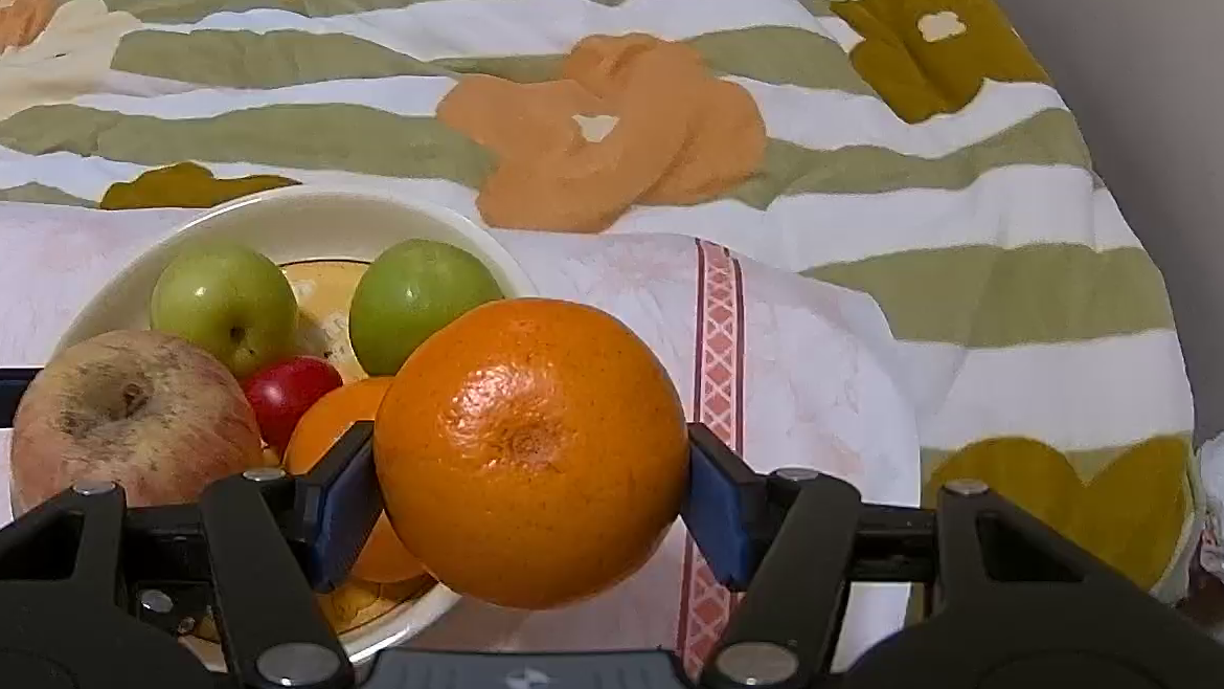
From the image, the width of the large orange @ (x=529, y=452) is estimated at 4.9 cm.
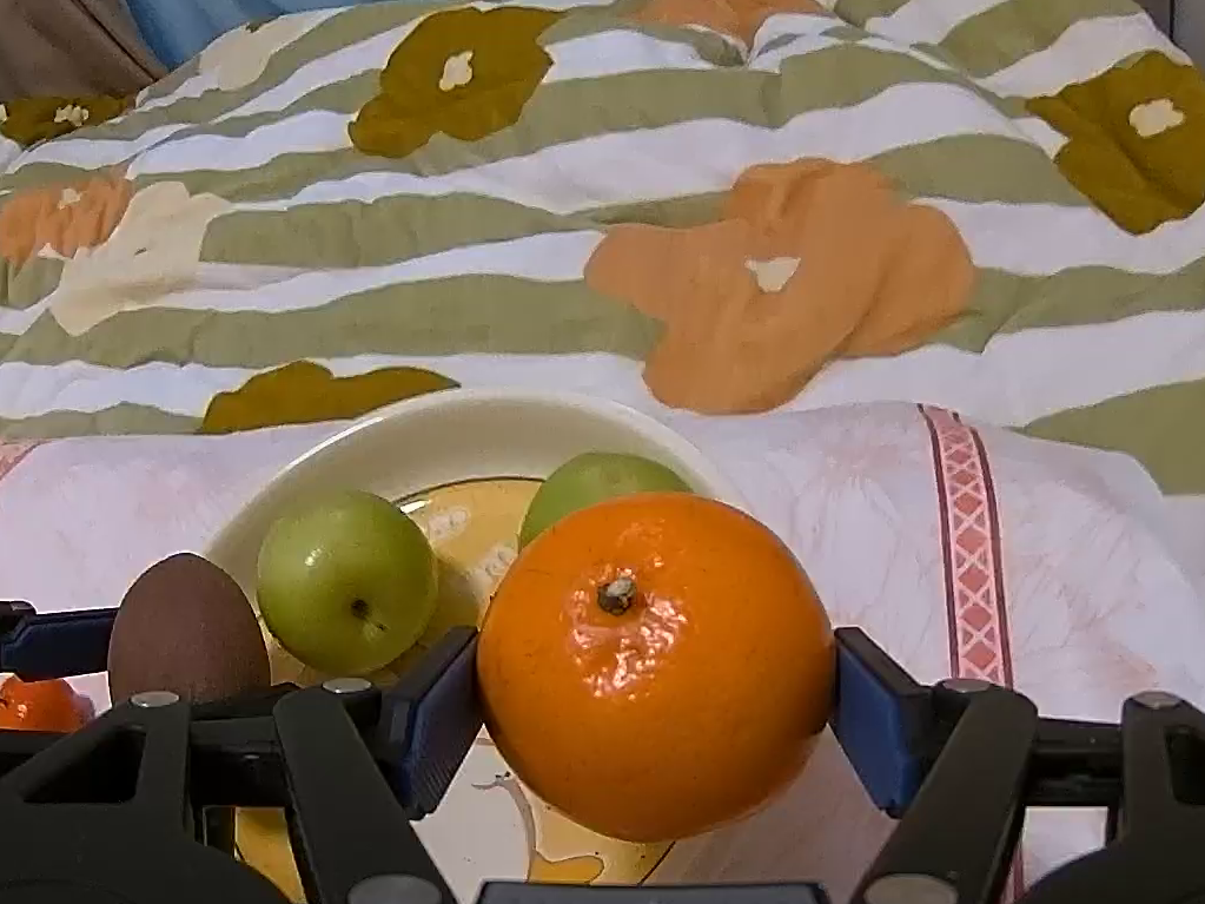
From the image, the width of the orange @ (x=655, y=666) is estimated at 5.1 cm.
